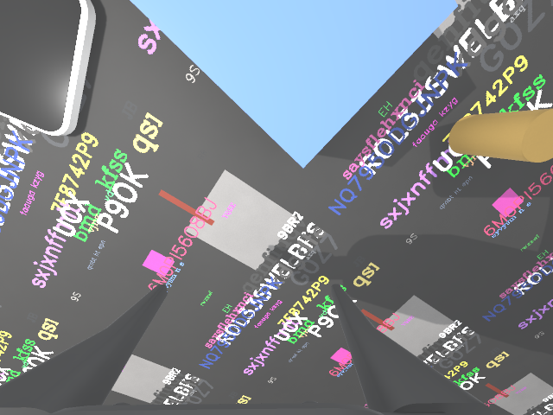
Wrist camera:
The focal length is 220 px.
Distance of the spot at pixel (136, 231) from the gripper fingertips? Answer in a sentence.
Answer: Measured at the fingertips, my distance to the spot at pixel (136, 231) is 10.2 centimetres.
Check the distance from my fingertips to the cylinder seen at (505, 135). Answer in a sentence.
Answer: Measured from the fingertips, the cylinder seen at (505, 135) is 14.4 centimetres away.
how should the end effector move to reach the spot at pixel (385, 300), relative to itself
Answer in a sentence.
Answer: Using the gripper's own axes, the move from the fingertips to the spot at pixel (385, 300) is 10.5 centimetres right, 6.8 centimetres down and 6.5 centimetres forward.
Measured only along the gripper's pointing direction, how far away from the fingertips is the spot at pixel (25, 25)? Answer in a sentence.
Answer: Projected onto the approach axis, the distance from the fingertips to the spot at pixel (25, 25) comes to 4.9 centimetres.
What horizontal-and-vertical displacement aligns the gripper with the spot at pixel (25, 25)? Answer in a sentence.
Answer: For the TCP to aim directly at the spot at pixel (25, 25), the required in-plane correction is 10.7 centimetres left and 11.4 centimetres up.
